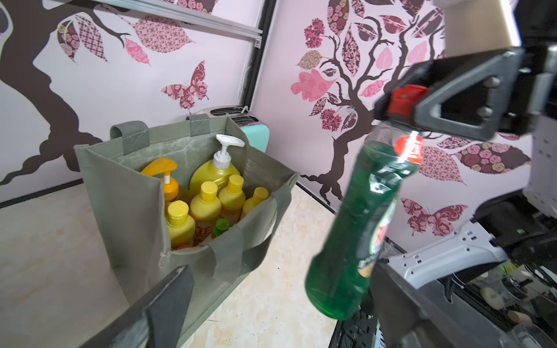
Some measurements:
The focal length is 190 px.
**Question:** Is the separation between the green Fairy bottle at pixel (353, 241) and the tool tip below 200 millimeters?
**Answer:** Yes

**Question:** The big yellow white-pump bottle at pixel (216, 172): nearer than 200 millimeters to the end effector's fingertips?
**Answer:** No

